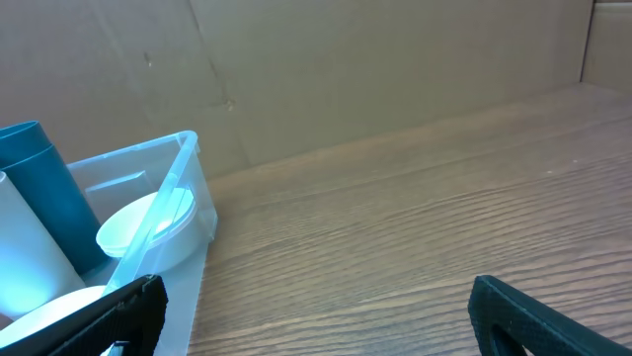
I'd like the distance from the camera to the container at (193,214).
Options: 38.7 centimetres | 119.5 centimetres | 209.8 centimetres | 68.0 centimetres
38.7 centimetres
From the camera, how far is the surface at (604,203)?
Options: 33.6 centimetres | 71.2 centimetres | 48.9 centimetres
33.6 centimetres
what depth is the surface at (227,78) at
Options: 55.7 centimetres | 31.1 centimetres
55.7 centimetres
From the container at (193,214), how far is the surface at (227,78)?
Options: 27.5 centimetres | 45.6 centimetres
27.5 centimetres
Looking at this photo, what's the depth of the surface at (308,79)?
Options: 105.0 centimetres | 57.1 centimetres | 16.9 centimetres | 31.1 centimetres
57.1 centimetres
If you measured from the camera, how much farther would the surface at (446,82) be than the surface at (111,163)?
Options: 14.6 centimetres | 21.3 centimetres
14.6 centimetres
